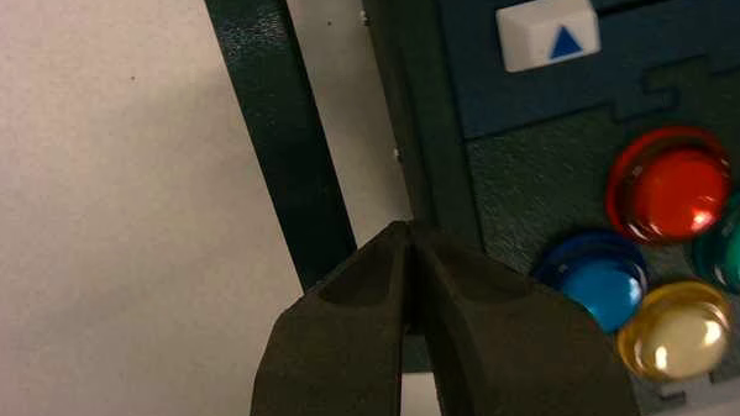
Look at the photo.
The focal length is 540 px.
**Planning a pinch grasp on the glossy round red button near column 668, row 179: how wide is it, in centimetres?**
2.8 centimetres.

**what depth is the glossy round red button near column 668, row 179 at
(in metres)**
0.127 metres.

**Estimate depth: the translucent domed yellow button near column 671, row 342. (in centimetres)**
14.6 centimetres.

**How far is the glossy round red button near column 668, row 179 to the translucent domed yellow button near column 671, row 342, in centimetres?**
5.1 centimetres.

